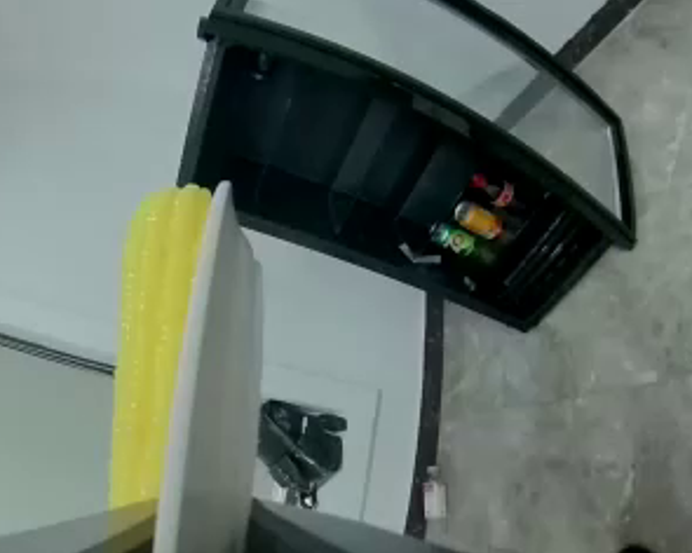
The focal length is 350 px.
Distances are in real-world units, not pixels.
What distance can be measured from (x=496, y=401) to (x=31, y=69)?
2.13 metres

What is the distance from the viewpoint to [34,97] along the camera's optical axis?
1028 millimetres

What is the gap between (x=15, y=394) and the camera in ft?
2.69

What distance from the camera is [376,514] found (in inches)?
41.78

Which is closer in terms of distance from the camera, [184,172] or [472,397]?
[184,172]

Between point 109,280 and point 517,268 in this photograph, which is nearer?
point 109,280

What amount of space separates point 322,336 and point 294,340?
0.10 meters

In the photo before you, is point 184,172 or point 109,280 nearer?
point 184,172

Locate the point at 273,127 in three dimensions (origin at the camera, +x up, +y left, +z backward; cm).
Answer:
(40.3, 17.6, -92.5)

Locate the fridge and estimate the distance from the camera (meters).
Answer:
[414, 179], 1.061 meters

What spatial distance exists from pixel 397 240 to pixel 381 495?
2.701 ft

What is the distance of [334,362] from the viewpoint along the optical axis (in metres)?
1.19

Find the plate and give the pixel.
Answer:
(202, 434)

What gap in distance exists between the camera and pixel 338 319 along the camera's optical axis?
4.120 ft

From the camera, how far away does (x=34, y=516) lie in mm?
687

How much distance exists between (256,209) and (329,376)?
62.5 centimetres

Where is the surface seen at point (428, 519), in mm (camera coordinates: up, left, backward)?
(-802, -329, -1090)

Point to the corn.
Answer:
[158, 345]

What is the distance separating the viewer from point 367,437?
3.750 ft

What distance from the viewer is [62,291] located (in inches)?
32.99
